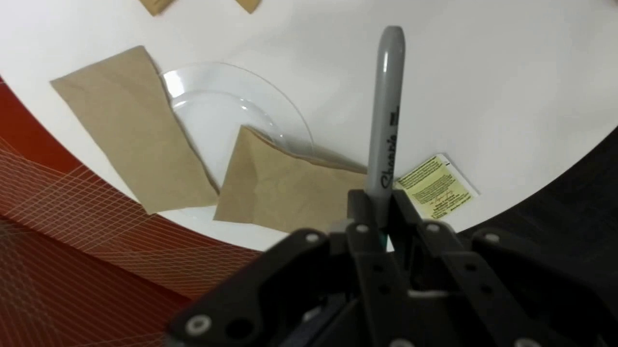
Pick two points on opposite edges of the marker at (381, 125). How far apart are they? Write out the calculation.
Actual span ≈ 1.1 cm
Opposite edges: (371, 125), (397, 127)
Apparent span = sqrt((397 - 371)^2 + (127 - 125)^2) = 26 px
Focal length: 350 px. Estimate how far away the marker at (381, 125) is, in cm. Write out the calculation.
Depth = focal length * actual span / apparent span = 350 * 1.1 / 26 = 14.8 cm
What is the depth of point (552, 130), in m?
0.31
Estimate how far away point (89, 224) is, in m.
0.79
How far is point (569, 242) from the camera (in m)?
1.27
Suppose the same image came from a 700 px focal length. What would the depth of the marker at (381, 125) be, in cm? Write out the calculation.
Depth = focal length * actual span / apparent span = 700 * 1.1 / 26 = 29.6 cm
